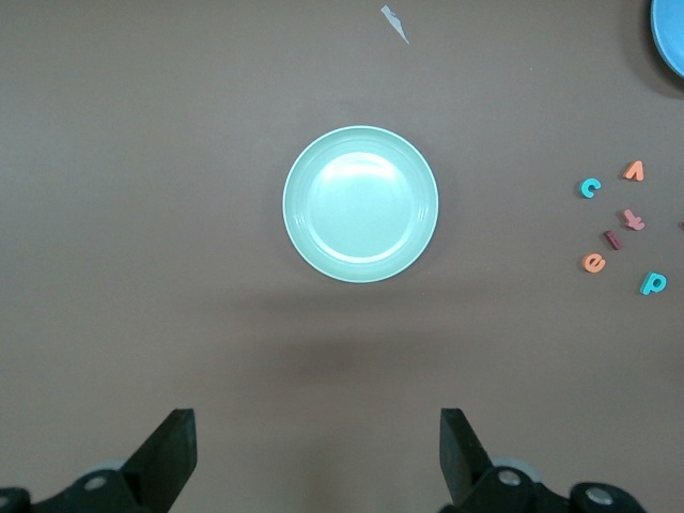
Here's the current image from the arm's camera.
how far do my fingers have to go to hit the green plate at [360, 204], each way
Roughly is fine.
=> For the jaws to reach the green plate, they need to travel 1 inch to the right, 4 inches up and 15 inches forward.
